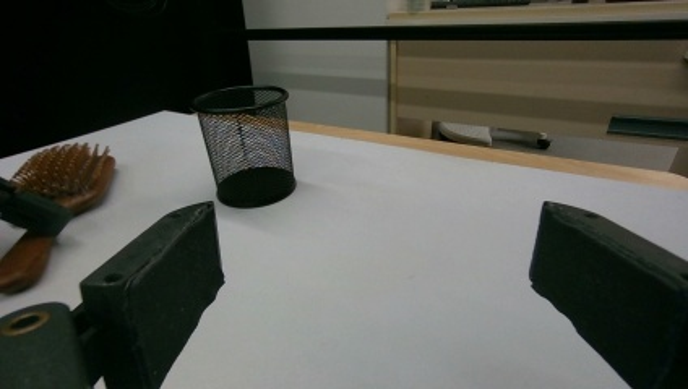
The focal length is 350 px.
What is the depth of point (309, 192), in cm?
36.3
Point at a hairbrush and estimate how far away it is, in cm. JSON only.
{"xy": [65, 174], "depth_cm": 36.1}
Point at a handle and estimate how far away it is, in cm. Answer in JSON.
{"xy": [25, 260], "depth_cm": 25.9}
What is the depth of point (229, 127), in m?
0.302
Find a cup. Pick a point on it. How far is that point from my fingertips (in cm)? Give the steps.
Where the fingertips would meet: pixel (370, 214), depth ≈ 11.2 cm
Cup: pixel (242, 111), depth ≈ 29.5 cm
Forward = object depth - fingertip depth = 29.5 - 11.2 = 18.3 cm
Right of the fingertips ≈ -9.3 cm
Down from the fingertips ≈ -7.6 cm
Straight-line distance = sqrt(forward^2 + right^2 + down^2) = sqrt(18.3^2 + (-9.3)^2 + (-7.6)^2) = 21.9 cm
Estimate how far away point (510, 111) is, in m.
1.343
